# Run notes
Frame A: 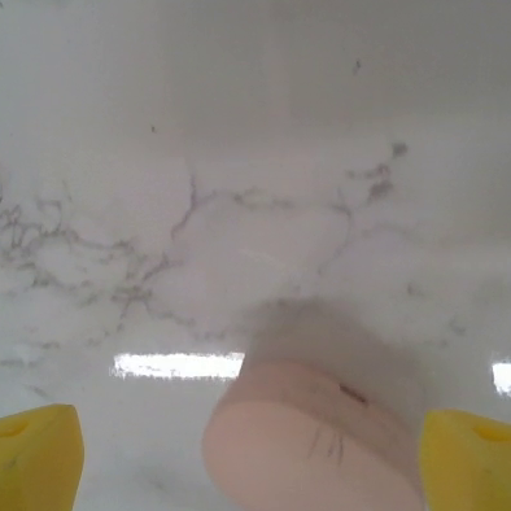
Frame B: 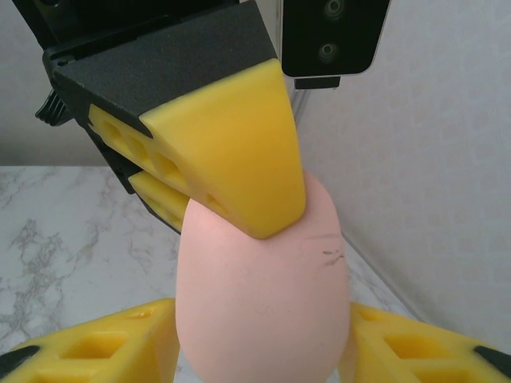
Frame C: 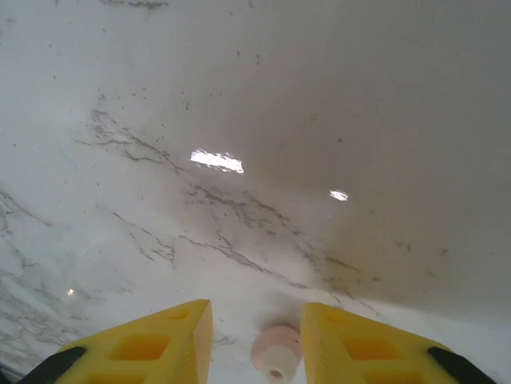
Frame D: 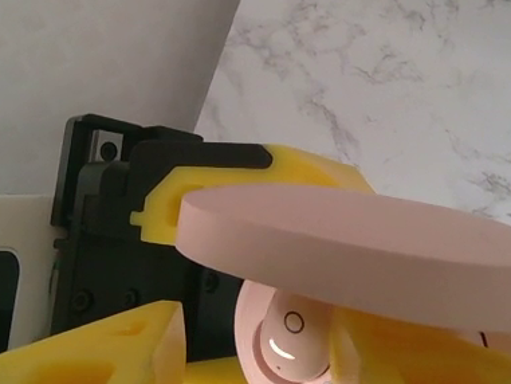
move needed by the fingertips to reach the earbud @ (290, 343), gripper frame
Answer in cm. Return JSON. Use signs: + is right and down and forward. {"right_cm": 0.6, "down_cm": 0.6, "forward_cm": 0.1}
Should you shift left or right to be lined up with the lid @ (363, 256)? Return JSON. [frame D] {"answer": "right"}
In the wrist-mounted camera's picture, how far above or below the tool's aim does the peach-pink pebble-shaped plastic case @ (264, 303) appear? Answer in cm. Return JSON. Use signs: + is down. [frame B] {"down_cm": -1.9}
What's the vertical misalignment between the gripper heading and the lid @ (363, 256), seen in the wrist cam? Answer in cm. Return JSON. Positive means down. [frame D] {"down_cm": -3.1}
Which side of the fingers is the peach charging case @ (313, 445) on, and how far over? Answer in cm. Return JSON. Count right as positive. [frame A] {"right_cm": 1.5}
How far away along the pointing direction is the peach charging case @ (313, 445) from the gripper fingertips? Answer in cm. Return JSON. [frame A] {"answer_cm": 1.9}
